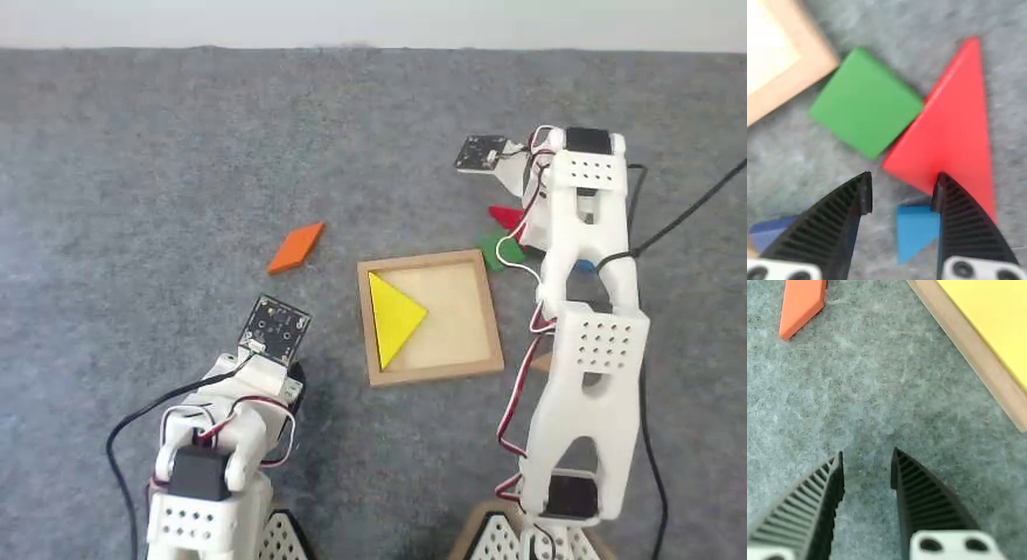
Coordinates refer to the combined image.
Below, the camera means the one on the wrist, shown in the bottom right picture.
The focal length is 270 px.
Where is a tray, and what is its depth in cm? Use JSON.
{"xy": [978, 363], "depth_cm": 14.3}
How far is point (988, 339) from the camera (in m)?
0.145
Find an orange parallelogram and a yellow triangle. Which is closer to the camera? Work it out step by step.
Orange parallelogram: pixel (802, 303), depth ≈ 16.8 cm
Yellow triangle: pixel (1004, 321), depth ≈ 14.5 cm
Compare the depths: 14.5 < 16.8
Closer to the camera: yellow triangle
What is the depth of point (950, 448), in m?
0.142
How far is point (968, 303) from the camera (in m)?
0.151
